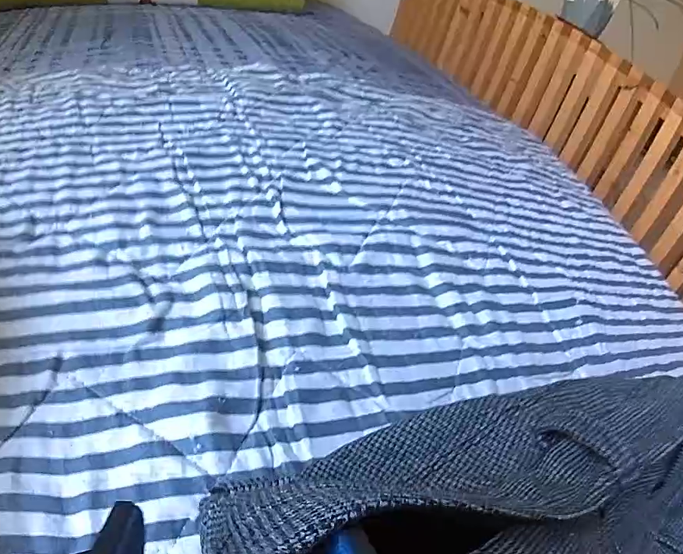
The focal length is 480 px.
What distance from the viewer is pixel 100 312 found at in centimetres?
28.1

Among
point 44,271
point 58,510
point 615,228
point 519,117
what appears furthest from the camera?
point 519,117

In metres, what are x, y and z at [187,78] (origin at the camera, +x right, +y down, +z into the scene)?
(-0.207, -0.305, 0.644)

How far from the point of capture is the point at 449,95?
0.994m

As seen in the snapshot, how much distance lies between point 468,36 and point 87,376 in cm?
127.0

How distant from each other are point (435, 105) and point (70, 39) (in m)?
0.703

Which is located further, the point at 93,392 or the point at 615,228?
the point at 615,228

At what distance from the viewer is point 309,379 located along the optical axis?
0.298 meters

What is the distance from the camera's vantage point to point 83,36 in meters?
0.776

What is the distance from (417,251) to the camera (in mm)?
445

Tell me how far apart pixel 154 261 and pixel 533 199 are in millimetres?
557

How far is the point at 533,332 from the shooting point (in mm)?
424

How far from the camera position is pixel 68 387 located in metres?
0.234

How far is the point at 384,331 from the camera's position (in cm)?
35.4

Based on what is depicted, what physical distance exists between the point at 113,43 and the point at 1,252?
0.638 meters

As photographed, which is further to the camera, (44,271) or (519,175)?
(519,175)

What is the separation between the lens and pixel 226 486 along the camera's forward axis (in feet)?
0.743

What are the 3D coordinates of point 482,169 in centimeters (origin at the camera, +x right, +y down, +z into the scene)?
(21.2, -16.4, 68.1)

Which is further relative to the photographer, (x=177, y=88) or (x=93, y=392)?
(x=177, y=88)

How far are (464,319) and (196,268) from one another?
22.1cm

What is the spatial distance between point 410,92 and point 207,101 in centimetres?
46.1

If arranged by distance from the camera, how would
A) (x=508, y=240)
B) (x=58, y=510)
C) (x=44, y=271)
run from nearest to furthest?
(x=58, y=510) → (x=44, y=271) → (x=508, y=240)

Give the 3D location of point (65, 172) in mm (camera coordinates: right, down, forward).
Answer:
(-250, -111, 392)
